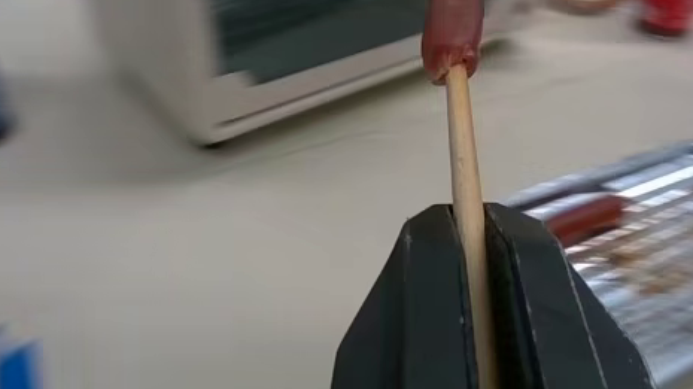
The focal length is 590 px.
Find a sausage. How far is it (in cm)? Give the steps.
Pixel: (452, 8)
Edges: (427, 7), (484, 14)
Size in pixels = sqrt((484 - 427)**2 + (14 - 7)**2) = 57 px
True size ~ 1.5 cm
Depth = focal length * true size / size in pixels = 590 * 1.5 / 57 = 15.5 cm
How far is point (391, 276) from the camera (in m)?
0.077
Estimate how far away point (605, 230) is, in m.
0.352
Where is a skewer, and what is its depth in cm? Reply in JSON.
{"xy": [464, 164], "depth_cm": 10.1}
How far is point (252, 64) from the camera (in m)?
0.363
